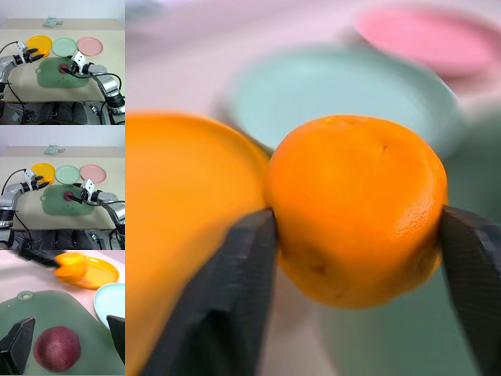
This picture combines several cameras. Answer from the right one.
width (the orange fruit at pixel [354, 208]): 5.2 cm
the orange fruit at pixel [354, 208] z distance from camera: 8.9 cm
